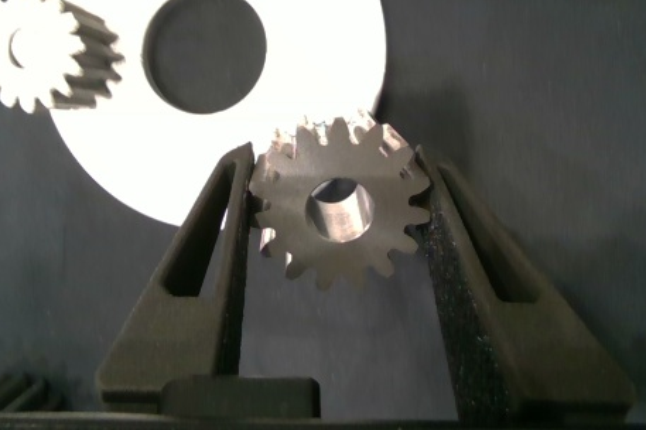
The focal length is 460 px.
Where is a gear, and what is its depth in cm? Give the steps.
Location: (47, 55)
Edge pixels: (16, 102), (69, 2)
Span in the image = √((69 - 16)² + (102 - 2)²) = 113 px
Real span ≈ 3.9 cm
Depth = focal length × real span / span in the image = 460 × 3.9 / 113 = 15.9 cm
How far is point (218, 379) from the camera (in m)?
0.062
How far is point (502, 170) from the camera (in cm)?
17.9
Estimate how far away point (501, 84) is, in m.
0.176
